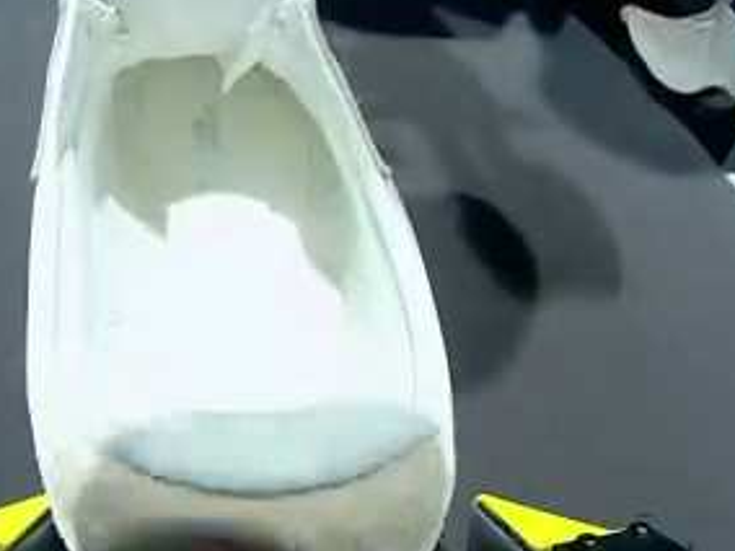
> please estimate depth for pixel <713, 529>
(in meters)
Approximately 0.166m.
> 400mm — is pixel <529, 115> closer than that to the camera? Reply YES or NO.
YES
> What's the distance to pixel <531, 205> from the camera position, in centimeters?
26.5cm from the camera.
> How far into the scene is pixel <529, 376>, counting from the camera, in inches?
Looks like 7.8in.
